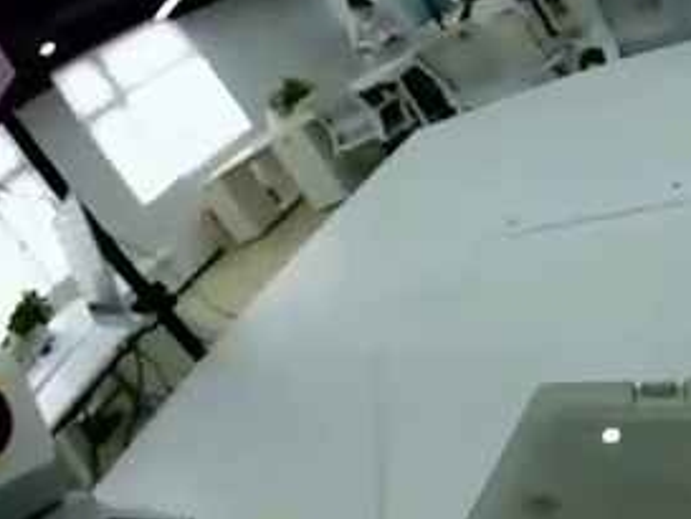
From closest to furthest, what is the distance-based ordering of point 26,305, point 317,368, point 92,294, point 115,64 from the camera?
point 317,368 → point 92,294 → point 26,305 → point 115,64

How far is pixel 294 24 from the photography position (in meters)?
6.164

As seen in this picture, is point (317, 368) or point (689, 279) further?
point (317, 368)

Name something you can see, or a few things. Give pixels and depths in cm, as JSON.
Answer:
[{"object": "divider", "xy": [380, 451], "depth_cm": 39.8}]

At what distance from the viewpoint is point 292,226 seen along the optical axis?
15.121ft

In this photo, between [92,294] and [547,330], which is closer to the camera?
[547,330]

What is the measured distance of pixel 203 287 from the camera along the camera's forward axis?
15.543 ft

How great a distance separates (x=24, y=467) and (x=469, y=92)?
2152 millimetres

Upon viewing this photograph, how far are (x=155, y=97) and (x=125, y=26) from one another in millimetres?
950

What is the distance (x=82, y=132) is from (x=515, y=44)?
4.265 metres

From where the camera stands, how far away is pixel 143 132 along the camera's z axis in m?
5.011

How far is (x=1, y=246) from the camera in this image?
13.163 ft

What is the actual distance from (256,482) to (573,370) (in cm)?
29.7

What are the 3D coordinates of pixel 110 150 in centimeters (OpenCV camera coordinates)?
(-227.6, -110.6, 479.6)

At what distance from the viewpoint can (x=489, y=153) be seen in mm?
854

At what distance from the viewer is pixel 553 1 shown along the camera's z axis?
8.905 feet

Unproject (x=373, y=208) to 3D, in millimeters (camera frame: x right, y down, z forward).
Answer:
(48, -90, 947)

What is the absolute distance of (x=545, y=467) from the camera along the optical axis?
264mm
